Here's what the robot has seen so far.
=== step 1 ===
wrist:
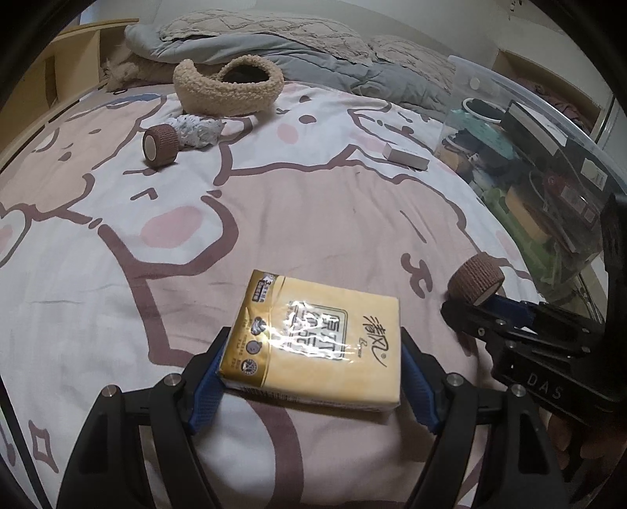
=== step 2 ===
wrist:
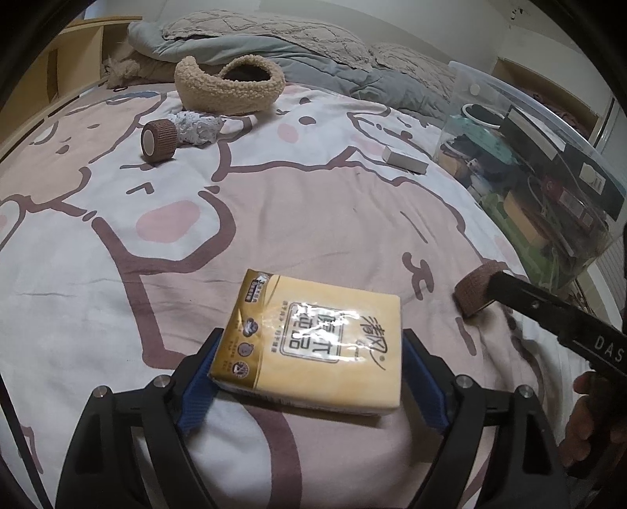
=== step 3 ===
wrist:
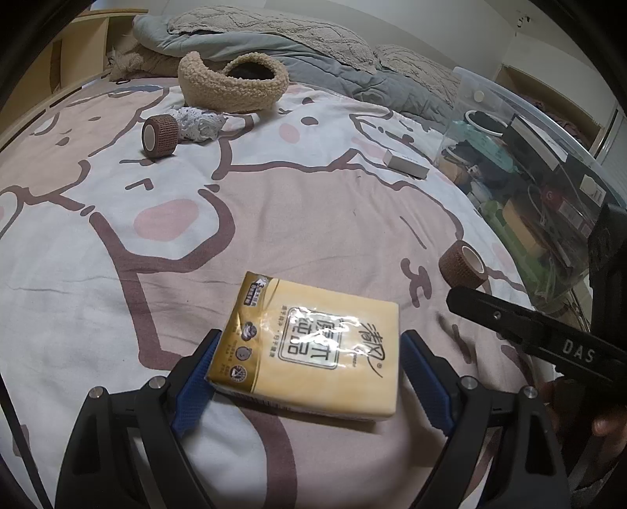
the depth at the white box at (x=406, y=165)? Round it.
0.28 meters, roughly.
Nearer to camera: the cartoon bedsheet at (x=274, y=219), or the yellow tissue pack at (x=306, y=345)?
Should be the yellow tissue pack.
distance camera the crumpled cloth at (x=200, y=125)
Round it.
Roughly 0.21 meters.
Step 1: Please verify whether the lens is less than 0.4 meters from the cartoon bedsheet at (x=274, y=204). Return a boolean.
True
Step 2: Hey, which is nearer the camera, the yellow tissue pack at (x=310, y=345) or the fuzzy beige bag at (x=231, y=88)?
The closer one is the yellow tissue pack.
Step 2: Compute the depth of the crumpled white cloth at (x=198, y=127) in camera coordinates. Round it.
0.21 meters from the camera.
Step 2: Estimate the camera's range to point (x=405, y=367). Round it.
The depth is 0.10 meters.
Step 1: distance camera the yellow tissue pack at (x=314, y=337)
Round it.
0.09 meters.
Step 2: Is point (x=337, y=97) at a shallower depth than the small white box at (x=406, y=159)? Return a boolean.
False
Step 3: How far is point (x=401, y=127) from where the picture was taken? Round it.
0.39 meters or so.
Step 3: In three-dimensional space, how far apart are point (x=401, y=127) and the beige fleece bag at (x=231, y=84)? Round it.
~0.34 meters
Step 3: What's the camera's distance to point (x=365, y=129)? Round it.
0.34 meters or so.
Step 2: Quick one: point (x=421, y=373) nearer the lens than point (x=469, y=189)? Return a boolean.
True
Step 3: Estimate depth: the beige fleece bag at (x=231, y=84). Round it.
Somewhere near 0.19 meters.
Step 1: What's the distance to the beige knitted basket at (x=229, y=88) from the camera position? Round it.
It's about 0.20 meters away.
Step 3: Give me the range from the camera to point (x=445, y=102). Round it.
Depth: 0.64 meters.
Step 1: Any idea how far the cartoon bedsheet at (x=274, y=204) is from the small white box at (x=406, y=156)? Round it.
Close to 0.20 meters.
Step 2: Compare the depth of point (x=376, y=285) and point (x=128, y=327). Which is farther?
Farther: point (x=376, y=285)
